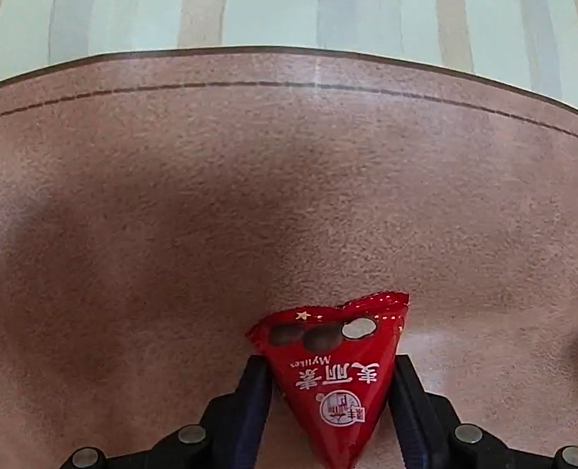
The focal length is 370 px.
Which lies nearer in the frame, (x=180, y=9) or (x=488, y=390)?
(x=180, y=9)

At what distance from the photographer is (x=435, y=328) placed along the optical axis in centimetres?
11.6

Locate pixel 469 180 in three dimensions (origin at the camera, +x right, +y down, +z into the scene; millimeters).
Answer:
(57, -18, 106)

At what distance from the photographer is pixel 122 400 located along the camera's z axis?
10.7 cm

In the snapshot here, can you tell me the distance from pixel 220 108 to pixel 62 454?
0.462 feet

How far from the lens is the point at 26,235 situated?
9.7 centimetres

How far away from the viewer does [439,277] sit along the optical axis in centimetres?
11.2

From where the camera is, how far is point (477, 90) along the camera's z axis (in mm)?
104

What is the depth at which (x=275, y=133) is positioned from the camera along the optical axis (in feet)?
0.327

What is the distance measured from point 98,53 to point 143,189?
0.046 m

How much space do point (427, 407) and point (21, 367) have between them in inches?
5.34

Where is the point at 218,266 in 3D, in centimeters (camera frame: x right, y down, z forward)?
(-2.1, 0.9, 10.6)

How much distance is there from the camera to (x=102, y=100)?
0.307 ft

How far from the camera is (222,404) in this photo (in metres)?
0.085

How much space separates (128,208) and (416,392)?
0.095 metres

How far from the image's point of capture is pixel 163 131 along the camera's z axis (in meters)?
0.096

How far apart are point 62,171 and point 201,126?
46 mm

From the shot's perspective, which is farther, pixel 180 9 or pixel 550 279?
pixel 550 279

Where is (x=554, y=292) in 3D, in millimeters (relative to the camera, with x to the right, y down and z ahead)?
(106, 22, 118)

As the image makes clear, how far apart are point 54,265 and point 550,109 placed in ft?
0.599
